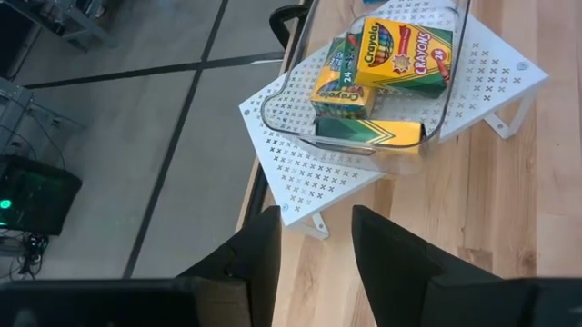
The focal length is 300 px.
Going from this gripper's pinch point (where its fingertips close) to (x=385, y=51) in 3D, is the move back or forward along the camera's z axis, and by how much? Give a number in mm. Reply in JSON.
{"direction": "forward", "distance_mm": 202}

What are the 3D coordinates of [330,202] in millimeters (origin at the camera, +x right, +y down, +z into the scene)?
(44, 42, 348)

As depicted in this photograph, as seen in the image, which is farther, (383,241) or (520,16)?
(520,16)

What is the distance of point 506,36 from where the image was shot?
464 mm

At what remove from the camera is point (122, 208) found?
2129 mm

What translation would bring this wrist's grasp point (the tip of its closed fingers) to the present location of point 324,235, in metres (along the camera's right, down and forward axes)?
(0.039, 0.090, 0.353)

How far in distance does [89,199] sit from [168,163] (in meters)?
0.844

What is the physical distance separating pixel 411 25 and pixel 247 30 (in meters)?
2.167

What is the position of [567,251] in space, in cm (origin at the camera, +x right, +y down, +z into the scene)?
(32.5, 10.0, 34.4)

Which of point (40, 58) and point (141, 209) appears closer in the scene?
point (141, 209)

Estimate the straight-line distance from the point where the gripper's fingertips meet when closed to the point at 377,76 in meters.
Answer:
0.242

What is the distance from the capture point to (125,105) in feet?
8.611

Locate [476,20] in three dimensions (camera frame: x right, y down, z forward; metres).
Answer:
(0.218, -0.174, 0.346)

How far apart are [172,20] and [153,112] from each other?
106.0 cm

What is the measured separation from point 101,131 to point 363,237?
10.197 ft

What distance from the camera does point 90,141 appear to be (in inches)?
104.39

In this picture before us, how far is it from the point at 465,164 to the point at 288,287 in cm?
32.9

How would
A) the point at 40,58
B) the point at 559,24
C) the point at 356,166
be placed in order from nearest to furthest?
the point at 356,166 → the point at 559,24 → the point at 40,58

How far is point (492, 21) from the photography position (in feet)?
1.583

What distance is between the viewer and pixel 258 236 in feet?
0.255

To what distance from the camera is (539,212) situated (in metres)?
0.368

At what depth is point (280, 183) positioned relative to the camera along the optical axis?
38.6 centimetres

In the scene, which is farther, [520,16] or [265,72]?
[265,72]

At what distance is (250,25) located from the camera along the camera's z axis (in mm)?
2250

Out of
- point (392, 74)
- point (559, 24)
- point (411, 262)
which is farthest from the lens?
point (559, 24)

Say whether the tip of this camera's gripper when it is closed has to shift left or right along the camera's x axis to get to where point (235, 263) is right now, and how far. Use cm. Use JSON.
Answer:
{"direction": "left", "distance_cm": 2.3}

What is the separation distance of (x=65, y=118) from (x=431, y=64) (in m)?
3.198
